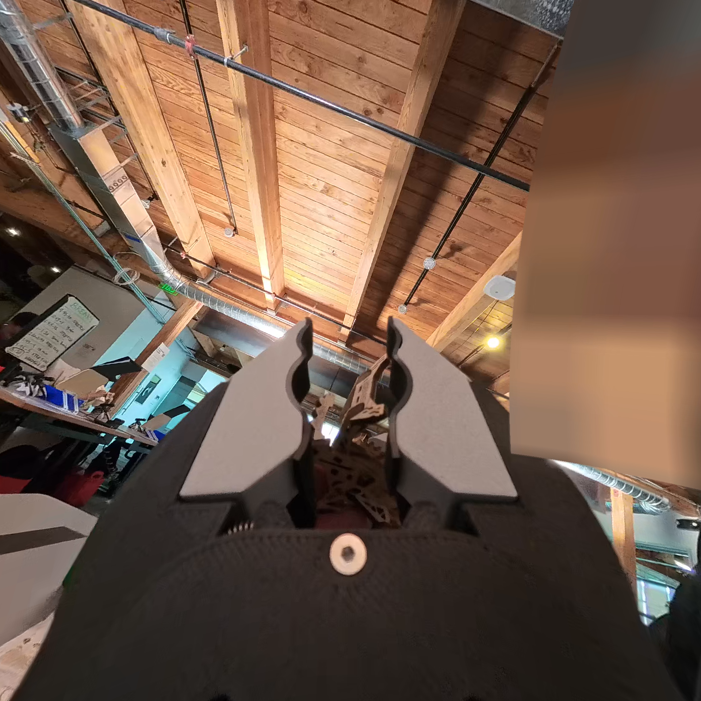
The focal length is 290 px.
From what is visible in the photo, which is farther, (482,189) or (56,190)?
(56,190)

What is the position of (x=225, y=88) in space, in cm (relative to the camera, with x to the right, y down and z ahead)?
(-108.3, -225.9, 254.0)

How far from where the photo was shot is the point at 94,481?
2.787 m

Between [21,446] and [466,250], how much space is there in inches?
156.98

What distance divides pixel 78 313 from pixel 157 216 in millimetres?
3800

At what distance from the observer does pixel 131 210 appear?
330.4cm

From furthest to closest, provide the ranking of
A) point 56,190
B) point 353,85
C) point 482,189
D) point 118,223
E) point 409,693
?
point 56,190 > point 118,223 > point 482,189 > point 353,85 > point 409,693

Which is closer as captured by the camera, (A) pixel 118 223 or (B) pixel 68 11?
(B) pixel 68 11

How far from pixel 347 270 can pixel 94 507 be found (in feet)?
12.600

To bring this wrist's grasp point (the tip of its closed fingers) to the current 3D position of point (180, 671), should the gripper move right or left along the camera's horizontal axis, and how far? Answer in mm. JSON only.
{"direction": "left", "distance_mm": 22}

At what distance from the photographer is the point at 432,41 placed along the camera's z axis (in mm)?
1559

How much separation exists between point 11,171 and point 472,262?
22.863 ft

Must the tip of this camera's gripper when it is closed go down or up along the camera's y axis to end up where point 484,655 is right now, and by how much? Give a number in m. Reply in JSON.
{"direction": "down", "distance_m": 0.056}

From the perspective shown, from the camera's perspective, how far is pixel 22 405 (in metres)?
1.657

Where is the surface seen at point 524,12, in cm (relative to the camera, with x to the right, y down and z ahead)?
(62.5, -121.6, 105.9)

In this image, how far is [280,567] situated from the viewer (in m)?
0.048

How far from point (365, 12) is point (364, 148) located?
78.5 cm

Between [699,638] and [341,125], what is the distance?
3.057 metres

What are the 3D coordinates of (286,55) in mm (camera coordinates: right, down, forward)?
(-470, -2177, 2172)

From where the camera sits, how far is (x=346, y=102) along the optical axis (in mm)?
2285

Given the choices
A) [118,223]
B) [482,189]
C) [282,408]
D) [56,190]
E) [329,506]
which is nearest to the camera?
[282,408]

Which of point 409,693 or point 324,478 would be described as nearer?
point 409,693

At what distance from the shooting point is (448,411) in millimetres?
82

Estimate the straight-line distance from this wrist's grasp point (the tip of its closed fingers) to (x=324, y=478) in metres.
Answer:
0.083

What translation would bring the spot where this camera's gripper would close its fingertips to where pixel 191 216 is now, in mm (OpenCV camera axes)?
(-2117, -1766, 3764)

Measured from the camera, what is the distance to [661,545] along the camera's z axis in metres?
4.274

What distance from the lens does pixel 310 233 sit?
357.6cm
